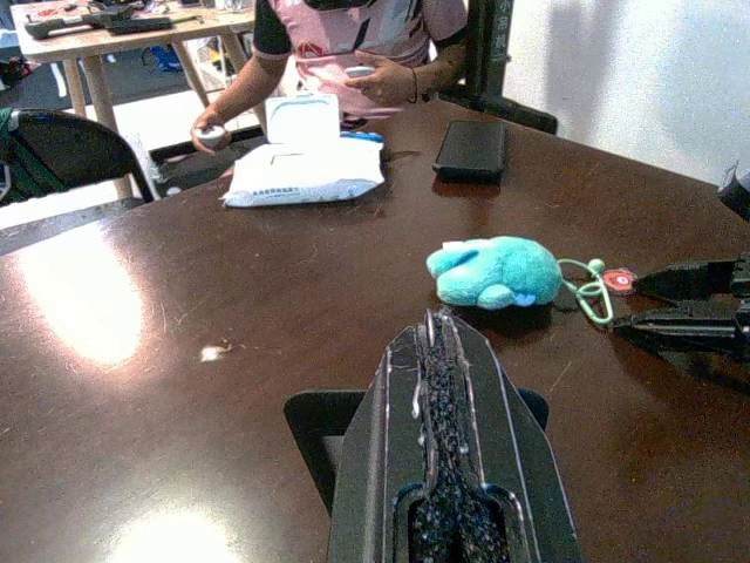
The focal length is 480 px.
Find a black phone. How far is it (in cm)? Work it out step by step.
Position in the image: (472, 151)
Opposite edges: (439, 149), (503, 152)
Size in pixels = sqrt((503 - 439)**2 + (152 - 149)**2) = 64 px
Real size ~ 7.3 cm
Distance from the camera = focal length * real size / size in pixels = 480 * 7.3 / 64 = 54.8 cm
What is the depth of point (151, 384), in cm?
31.6
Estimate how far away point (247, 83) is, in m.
1.084
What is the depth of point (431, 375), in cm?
7.8
